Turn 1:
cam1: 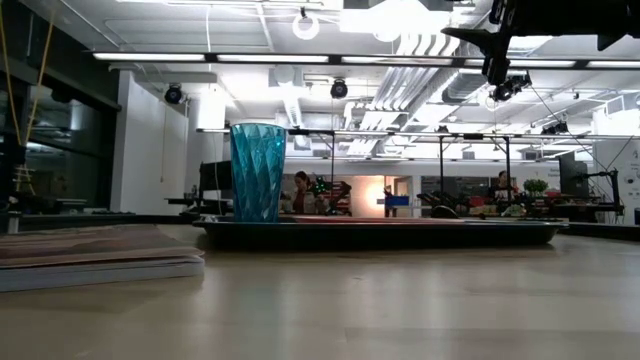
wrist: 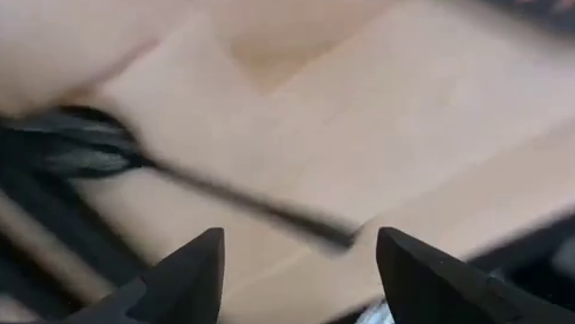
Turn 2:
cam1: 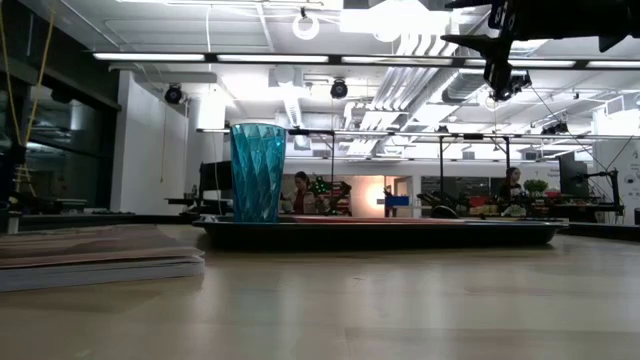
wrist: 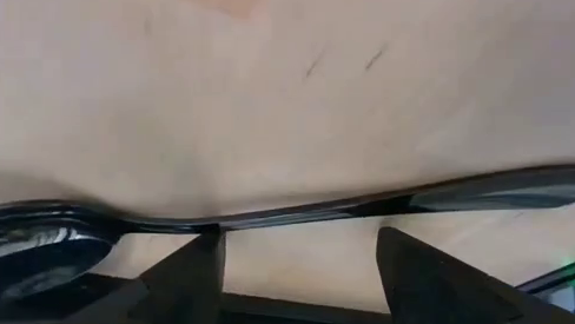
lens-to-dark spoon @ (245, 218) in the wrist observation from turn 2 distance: 3.8 in
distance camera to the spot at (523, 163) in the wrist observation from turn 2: 3.6 in
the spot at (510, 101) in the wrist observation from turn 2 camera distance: 2.9 in
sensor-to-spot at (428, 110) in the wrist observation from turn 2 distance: 2.9 in
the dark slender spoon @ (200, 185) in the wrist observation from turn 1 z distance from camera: 7.4 in
